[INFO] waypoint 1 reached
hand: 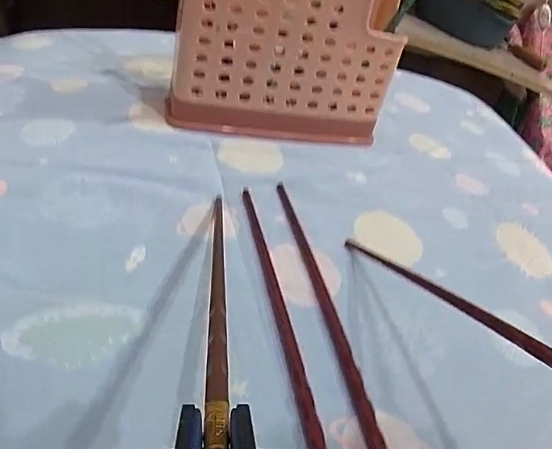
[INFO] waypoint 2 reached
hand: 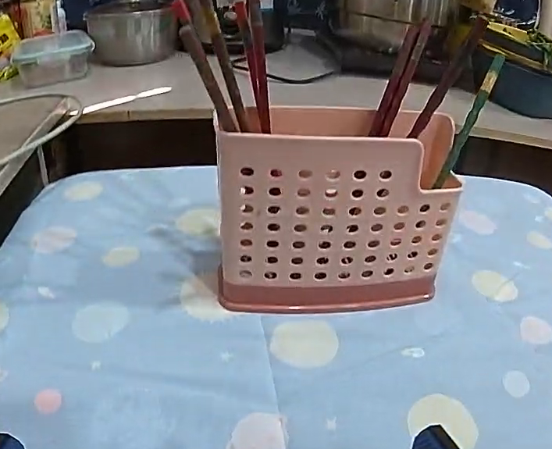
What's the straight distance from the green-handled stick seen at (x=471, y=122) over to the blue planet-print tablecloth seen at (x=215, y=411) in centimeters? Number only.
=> 29.6
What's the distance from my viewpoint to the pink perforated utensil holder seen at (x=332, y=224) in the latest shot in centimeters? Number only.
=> 34.0
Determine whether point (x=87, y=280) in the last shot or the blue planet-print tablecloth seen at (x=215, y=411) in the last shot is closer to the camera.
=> blue planet-print tablecloth seen at (x=215, y=411) in the last shot
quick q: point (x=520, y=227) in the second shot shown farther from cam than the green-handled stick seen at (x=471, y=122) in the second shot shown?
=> Yep
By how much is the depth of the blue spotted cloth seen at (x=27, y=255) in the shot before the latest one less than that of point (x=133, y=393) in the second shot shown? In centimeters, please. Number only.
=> 5.5
